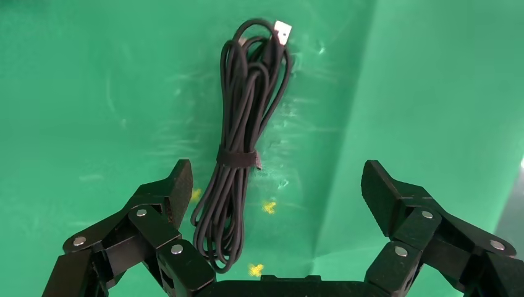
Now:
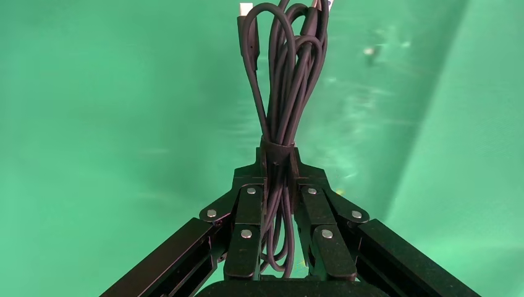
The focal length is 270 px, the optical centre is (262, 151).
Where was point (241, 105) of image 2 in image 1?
[163, 123]
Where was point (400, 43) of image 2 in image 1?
[315, 51]
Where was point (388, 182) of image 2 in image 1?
[320, 189]
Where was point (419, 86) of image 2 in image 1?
[340, 92]
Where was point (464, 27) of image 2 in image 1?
[376, 31]
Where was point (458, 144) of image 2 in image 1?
[384, 146]
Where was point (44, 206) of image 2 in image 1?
out of view
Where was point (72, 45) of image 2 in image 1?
out of view
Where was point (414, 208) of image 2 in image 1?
[349, 212]
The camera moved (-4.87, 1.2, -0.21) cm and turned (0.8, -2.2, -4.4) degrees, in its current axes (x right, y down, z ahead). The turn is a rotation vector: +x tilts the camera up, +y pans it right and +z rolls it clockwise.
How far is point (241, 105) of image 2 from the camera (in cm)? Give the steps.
In image 1: (163, 123)
Lens distortion: small
Corrected for the turn = (163, 123) rotated by (-0.8, 2.2, 4.4) degrees = (177, 120)
Shift in x = 177 - 241 = -64 px
Pixels from centre = 177 - 262 = -85 px
Depth = (focal length * move right - pixels from centre * move ahead) / shift = (270 * (-4.87) - (-85) * (-0.21)) / (-64) = (-1314.9 - 17.85) / (-64) = -1332.75 / (-64) = 20.8 cm
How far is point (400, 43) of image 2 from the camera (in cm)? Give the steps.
In image 1: (315, 51)
Lens distortion: small
Corrected for the turn = (315, 51) rotated by (-0.8, 2.2, 4.4) degrees = (333, 59)
Shift in x = 333 - 400 = -67 px
Pixels from centre = 333 - 262 = 71 px
Depth = (focal length * move right - pixels from centre * move ahead) / shift = (270 * (-4.87) - 71 * (-0.21)) / (-67) = (-1314.9 - (-14.91)) / (-67) = -1299.99 / (-67) = 19.4 cm
